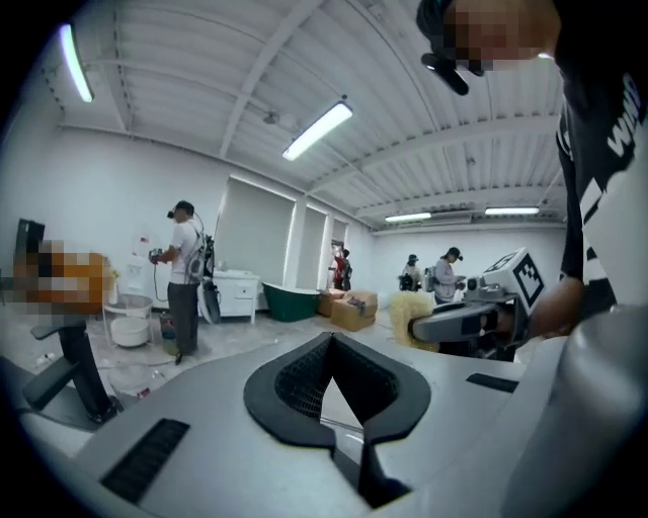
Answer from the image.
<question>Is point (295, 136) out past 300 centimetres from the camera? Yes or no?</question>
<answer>no</answer>
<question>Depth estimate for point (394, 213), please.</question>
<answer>415 centimetres</answer>
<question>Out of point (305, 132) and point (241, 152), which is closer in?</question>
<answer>point (305, 132)</answer>
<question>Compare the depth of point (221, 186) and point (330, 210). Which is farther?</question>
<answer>point (330, 210)</answer>
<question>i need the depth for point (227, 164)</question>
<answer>231 centimetres</answer>
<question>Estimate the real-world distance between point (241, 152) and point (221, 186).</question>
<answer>72 centimetres</answer>
